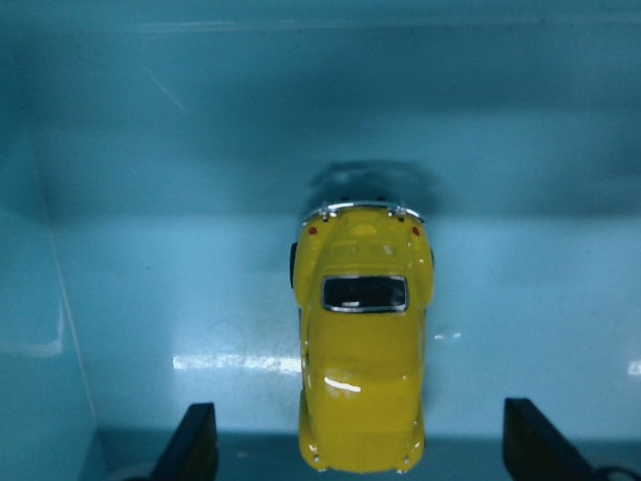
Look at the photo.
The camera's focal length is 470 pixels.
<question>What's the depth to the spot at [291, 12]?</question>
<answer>14.6cm.</answer>
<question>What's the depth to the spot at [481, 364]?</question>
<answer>18.7cm.</answer>
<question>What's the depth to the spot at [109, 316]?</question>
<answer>18.9cm.</answer>
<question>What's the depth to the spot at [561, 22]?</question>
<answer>14.2cm.</answer>
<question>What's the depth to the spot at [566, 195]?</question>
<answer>16.2cm.</answer>
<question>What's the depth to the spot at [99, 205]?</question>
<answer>17.3cm.</answer>
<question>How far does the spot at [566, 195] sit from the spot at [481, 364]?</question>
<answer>7.2cm.</answer>
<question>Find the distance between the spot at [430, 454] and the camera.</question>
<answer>20.2cm.</answer>
